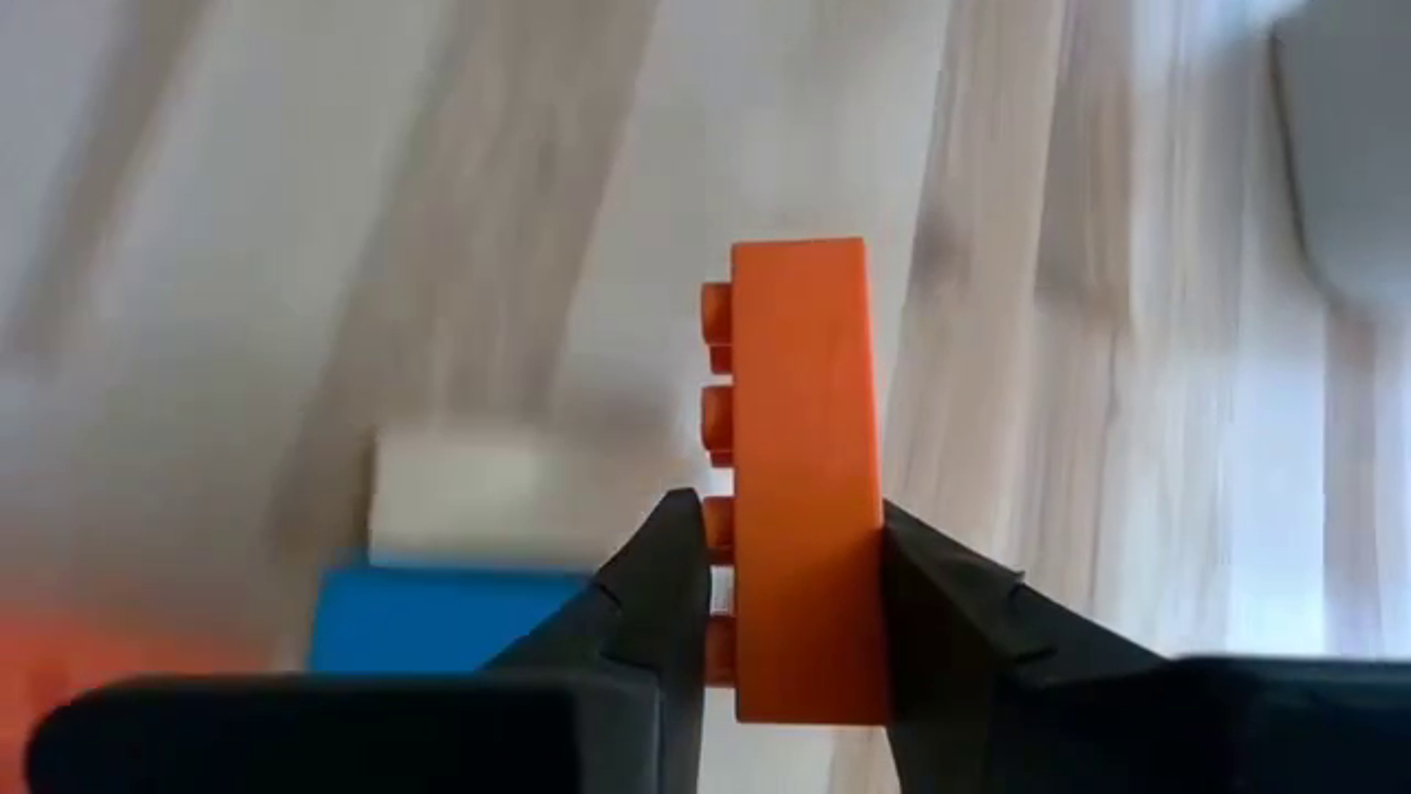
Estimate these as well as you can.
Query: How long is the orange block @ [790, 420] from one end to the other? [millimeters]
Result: Looks like 63 millimeters.
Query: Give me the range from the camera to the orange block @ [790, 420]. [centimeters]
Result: The depth is 9.4 centimeters.
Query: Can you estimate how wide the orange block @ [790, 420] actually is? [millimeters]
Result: My estimate is 18 millimeters.
